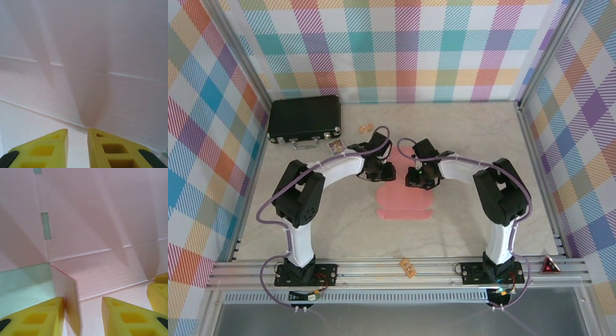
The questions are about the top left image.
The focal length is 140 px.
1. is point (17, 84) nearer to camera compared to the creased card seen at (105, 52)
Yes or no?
No
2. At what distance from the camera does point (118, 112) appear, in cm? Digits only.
8.8
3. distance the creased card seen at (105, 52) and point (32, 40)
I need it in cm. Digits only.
5.4
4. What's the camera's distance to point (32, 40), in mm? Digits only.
98
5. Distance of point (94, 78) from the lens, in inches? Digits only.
3.5
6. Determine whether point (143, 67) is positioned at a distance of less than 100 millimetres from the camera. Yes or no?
Yes
